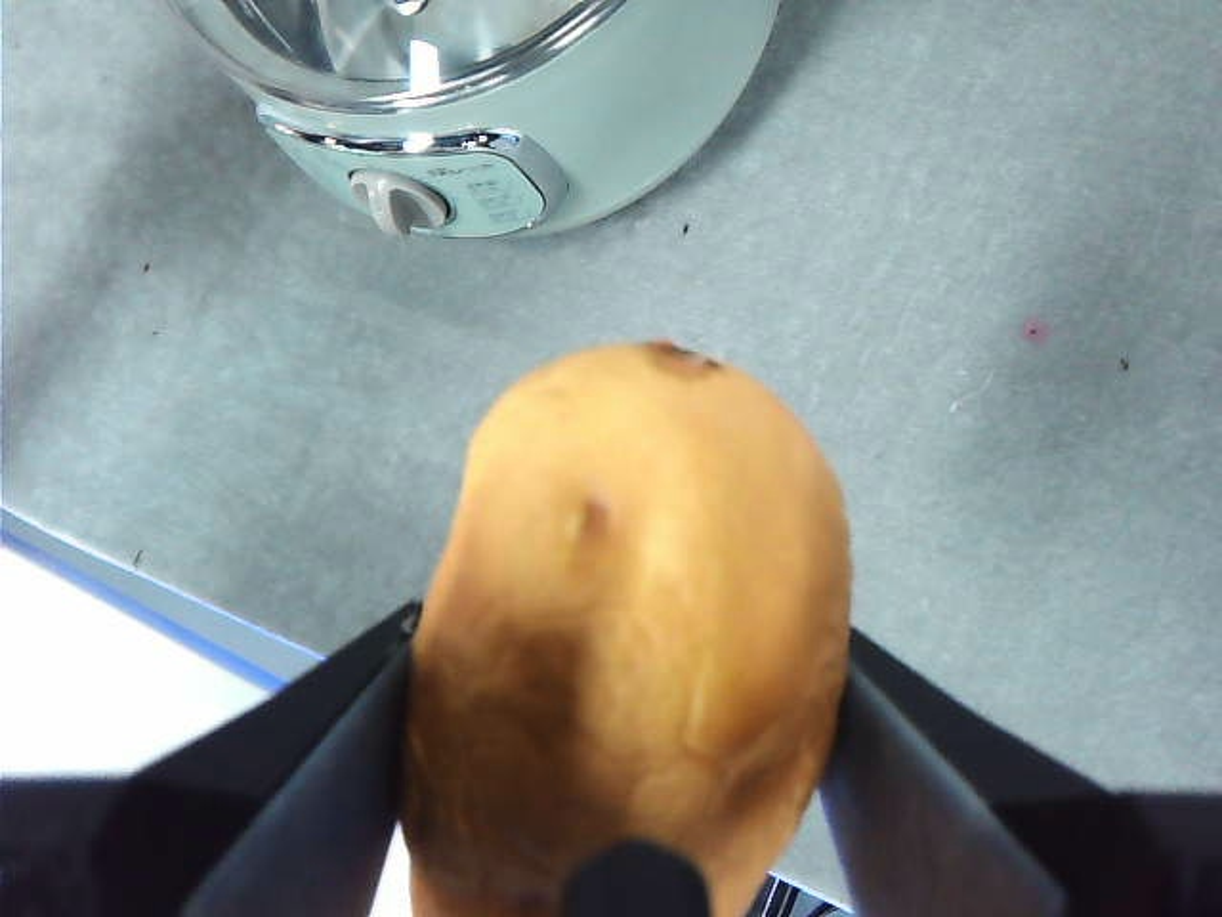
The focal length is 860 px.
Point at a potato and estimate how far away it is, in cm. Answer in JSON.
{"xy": [631, 631], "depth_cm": 8.6}
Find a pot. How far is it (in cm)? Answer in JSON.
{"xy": [573, 113], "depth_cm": 32.0}
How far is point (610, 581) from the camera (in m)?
0.087
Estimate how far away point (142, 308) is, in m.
0.480
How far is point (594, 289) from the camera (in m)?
0.420
